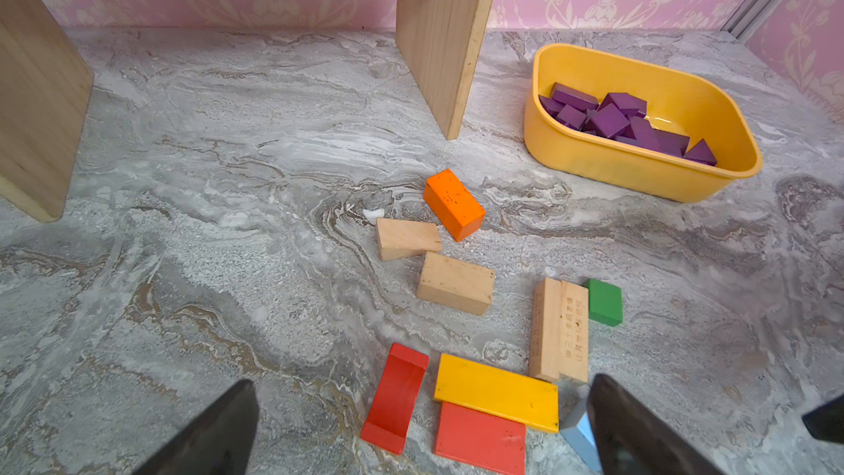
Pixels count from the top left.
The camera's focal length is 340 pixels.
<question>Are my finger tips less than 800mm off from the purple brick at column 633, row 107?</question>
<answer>yep</answer>
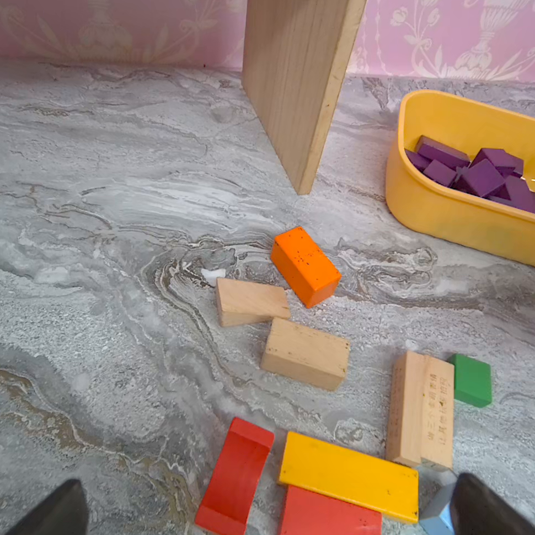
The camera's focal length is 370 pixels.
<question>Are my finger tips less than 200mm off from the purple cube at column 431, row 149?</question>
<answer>nope</answer>
